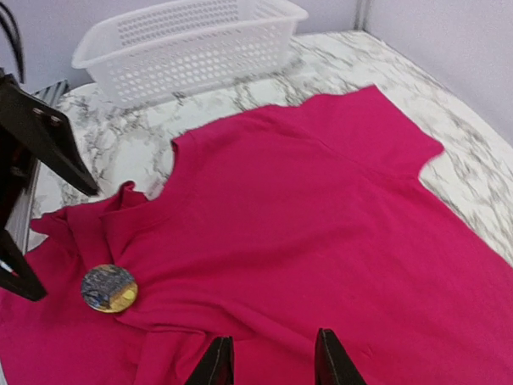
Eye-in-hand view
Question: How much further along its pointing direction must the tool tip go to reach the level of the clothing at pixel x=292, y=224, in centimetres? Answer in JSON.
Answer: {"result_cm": 17.5}

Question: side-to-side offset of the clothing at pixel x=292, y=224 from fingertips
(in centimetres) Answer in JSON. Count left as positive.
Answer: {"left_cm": -2.7}

